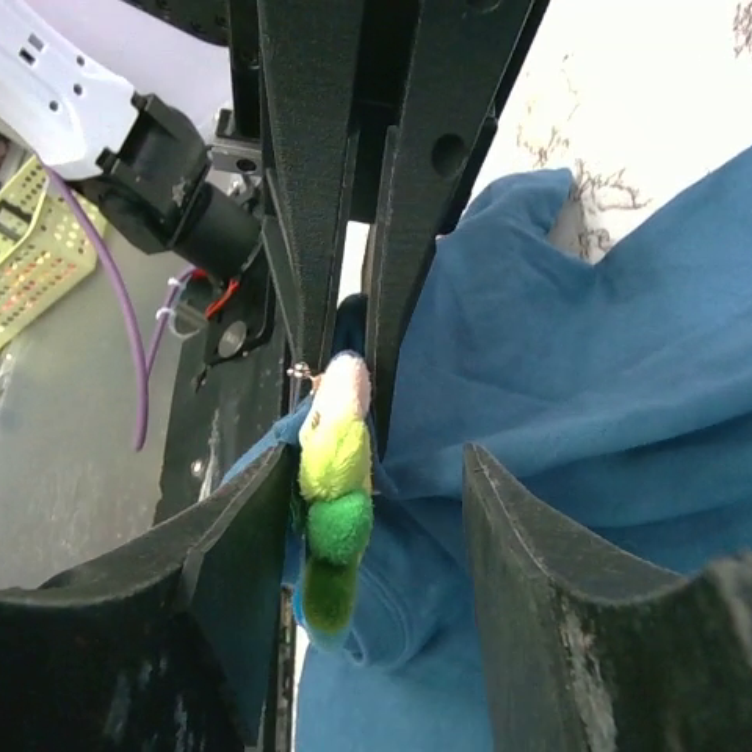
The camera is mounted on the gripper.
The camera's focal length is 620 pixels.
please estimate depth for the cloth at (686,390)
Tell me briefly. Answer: In this image, the depth of the cloth at (686,390) is roughly 21.6 centimeters.
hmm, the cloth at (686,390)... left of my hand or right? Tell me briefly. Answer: In this image, the cloth at (686,390) sits on the gripper's right.
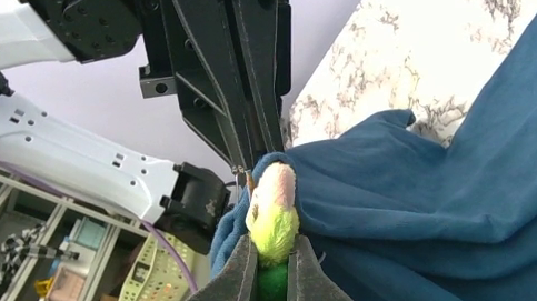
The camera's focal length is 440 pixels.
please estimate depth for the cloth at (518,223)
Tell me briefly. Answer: In this image, the depth of the cloth at (518,223) is roughly 19.8 centimeters.
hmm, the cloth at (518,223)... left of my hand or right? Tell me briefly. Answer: In this image, the cloth at (518,223) sits on the gripper's right.
